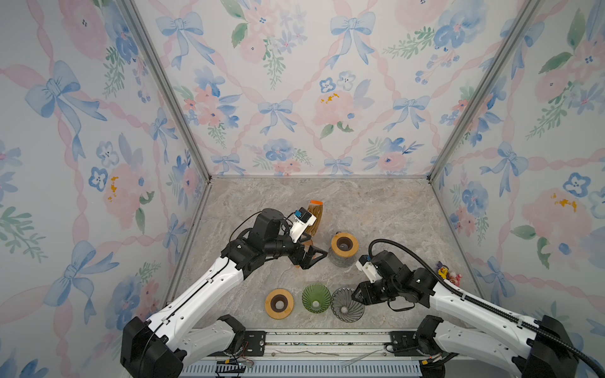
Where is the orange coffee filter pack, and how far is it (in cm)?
(315, 208), 101.0 cm
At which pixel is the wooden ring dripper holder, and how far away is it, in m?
(350, 252), 0.852 m
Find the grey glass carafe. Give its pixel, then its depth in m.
(340, 261), 0.897 m
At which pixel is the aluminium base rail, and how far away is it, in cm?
(285, 354), 74.1 cm
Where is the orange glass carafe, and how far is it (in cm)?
(307, 245), 63.9 cm
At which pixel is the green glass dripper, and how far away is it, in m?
(316, 298), 0.832 m
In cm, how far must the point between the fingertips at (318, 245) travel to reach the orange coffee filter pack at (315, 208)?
30.8
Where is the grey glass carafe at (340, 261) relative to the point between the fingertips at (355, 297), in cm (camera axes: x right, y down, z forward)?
-3.6, -9.2, 11.0
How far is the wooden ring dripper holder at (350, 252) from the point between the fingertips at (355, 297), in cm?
14.9
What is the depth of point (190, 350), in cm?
48.6
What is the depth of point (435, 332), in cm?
64.3
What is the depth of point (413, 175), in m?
1.29
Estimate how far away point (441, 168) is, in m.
1.21
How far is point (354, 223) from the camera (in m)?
1.06
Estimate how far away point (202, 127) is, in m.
1.05
